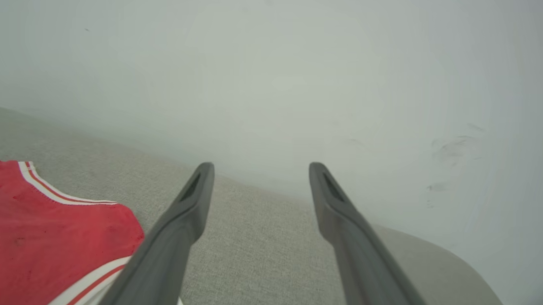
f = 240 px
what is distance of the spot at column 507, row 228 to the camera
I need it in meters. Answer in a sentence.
From where the picture was taken, the spot at column 507, row 228 is about 0.556 meters away.

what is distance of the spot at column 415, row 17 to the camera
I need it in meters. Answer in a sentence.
From where the picture was taken, the spot at column 415, row 17 is about 0.427 meters away.

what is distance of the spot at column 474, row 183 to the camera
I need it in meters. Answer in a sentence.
From where the picture was taken, the spot at column 474, row 183 is about 0.525 meters away.

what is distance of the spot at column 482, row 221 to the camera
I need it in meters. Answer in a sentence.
From where the picture was taken, the spot at column 482, row 221 is about 0.557 meters away.

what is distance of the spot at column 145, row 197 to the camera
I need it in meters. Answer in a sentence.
From where the picture was taken, the spot at column 145, row 197 is about 0.303 meters away.

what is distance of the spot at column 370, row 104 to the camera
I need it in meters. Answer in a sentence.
From where the picture was taken, the spot at column 370, row 104 is about 0.494 meters away.

